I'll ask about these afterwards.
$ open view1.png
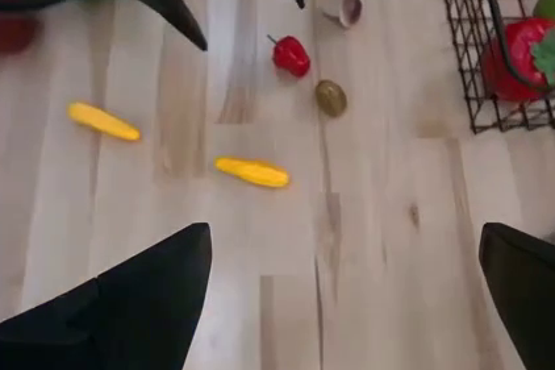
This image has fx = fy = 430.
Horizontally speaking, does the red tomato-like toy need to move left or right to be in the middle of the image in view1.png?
Left
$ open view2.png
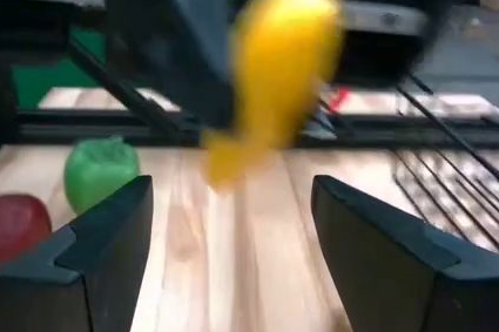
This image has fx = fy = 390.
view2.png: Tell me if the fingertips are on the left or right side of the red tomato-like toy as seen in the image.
Right
